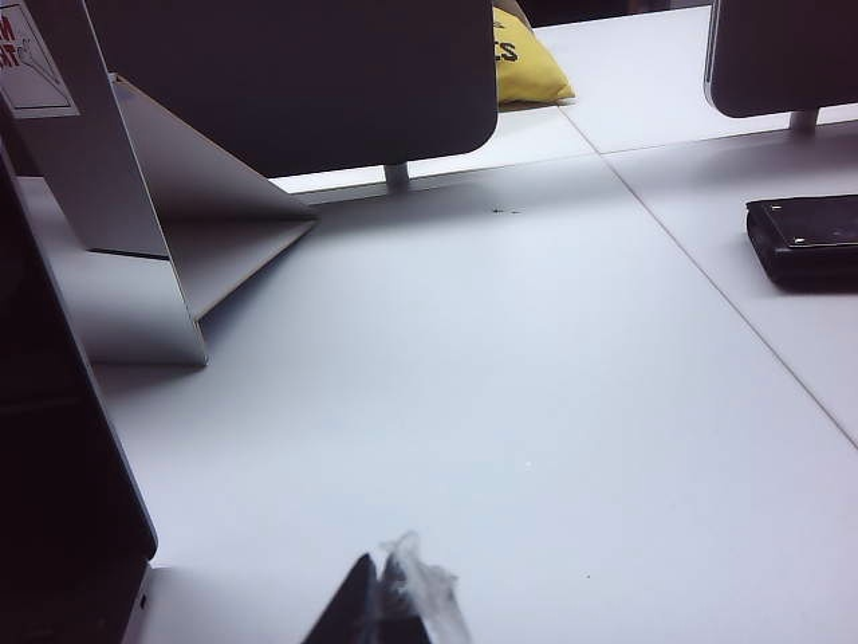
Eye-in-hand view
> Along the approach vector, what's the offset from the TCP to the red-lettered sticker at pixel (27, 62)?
approx. 9.8 inches
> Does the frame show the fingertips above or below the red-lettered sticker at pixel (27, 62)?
below
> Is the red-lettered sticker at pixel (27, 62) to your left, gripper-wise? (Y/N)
Y
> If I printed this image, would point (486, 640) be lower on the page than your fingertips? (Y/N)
Y
